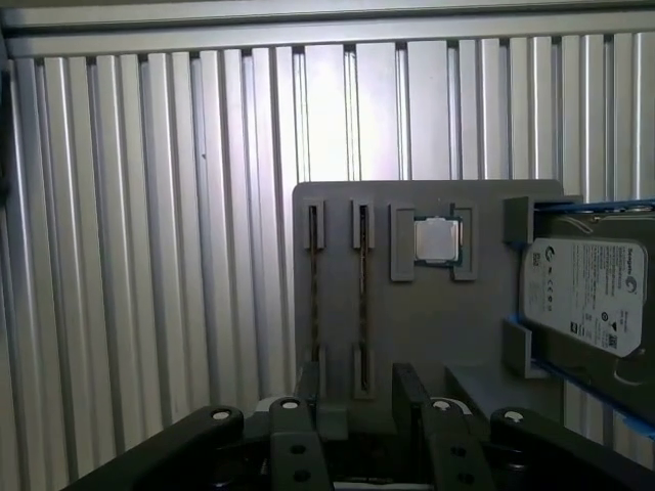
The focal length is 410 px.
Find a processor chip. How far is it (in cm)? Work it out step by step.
Position in the image: (437, 241)
Opposite edges: (437, 217), (437, 263)
Size in the image = 263 − 217 = 46 px
Actual size ≈ 3.4 cm
Depth = focal length × actual size / size in the image = 410 × 3.4 / 46 = 30.3 cm
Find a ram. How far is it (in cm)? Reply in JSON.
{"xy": [361, 297], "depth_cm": 30.7}
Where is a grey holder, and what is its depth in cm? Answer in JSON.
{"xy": [431, 338], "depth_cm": 31.1}
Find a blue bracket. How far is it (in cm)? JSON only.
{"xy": [614, 208], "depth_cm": 20.9}
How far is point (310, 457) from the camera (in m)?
0.083
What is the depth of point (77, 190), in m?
0.312
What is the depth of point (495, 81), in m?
0.306
